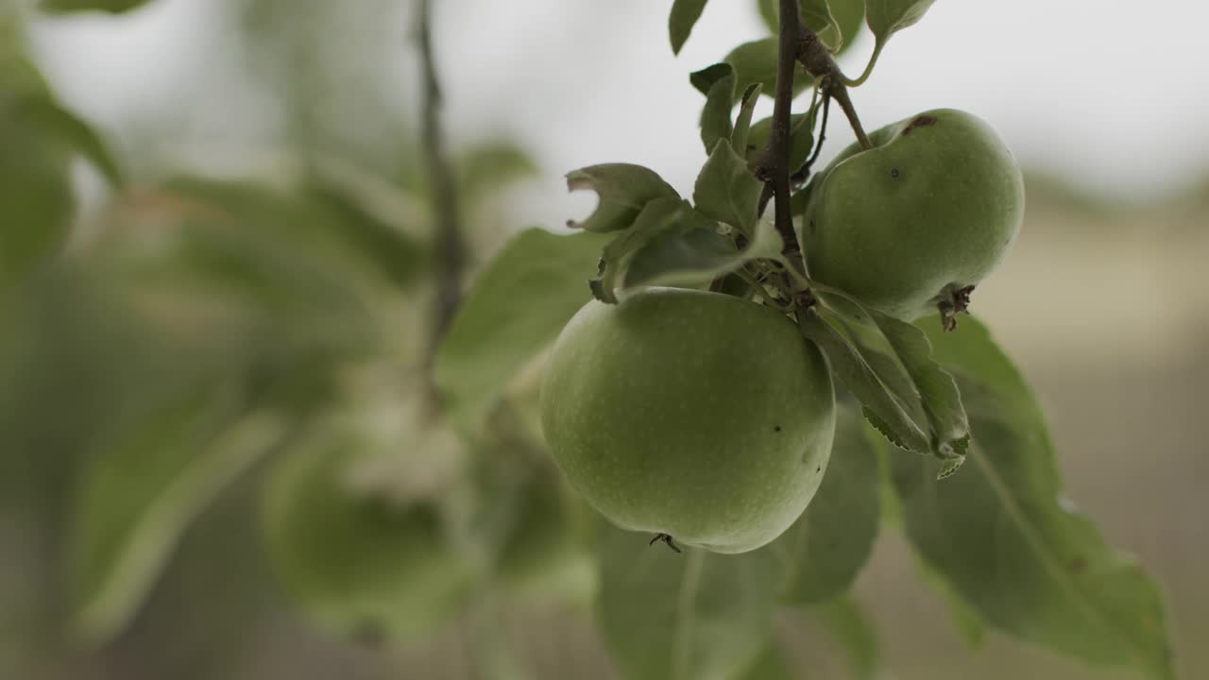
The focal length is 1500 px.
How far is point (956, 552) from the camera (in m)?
0.387
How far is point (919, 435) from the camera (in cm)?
28.5
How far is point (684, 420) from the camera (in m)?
0.285
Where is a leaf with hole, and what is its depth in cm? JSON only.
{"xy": [617, 194], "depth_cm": 28.9}
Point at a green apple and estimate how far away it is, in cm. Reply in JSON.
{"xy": [689, 416], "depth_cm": 28.5}
